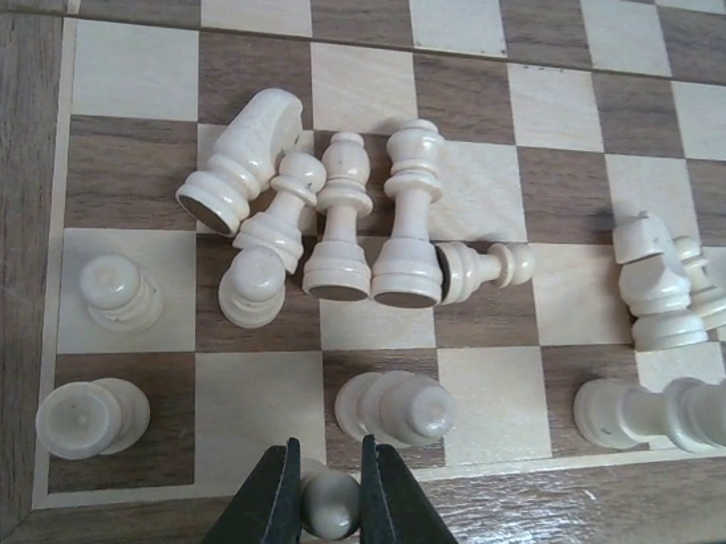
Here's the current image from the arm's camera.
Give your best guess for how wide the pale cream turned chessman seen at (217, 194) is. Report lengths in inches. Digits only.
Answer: 0.6
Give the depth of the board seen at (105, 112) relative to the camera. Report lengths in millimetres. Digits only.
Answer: 130
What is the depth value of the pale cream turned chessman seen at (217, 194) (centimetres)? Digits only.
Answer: 11.7
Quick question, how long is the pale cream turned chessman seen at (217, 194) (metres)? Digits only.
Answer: 0.037
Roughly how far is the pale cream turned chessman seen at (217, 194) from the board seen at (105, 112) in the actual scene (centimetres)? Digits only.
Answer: 4.1
